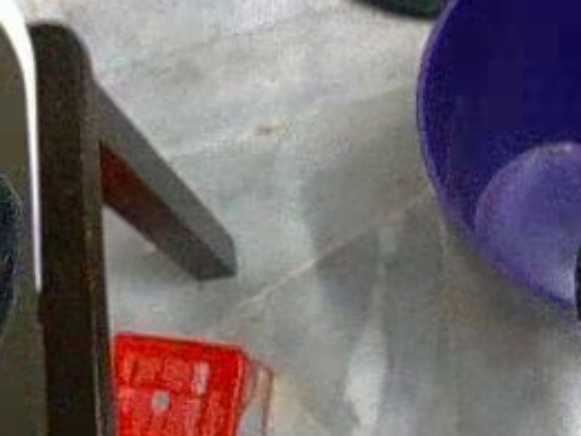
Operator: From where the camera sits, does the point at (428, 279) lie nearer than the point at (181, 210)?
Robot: No
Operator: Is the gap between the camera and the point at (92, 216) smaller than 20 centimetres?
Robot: No
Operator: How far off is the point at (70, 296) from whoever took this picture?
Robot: Roughly 39.1 centimetres
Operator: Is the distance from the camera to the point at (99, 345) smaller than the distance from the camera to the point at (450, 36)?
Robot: Yes
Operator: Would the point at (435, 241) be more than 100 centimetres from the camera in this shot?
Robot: No
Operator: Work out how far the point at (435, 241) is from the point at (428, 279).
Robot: Roughly 3.5 centimetres
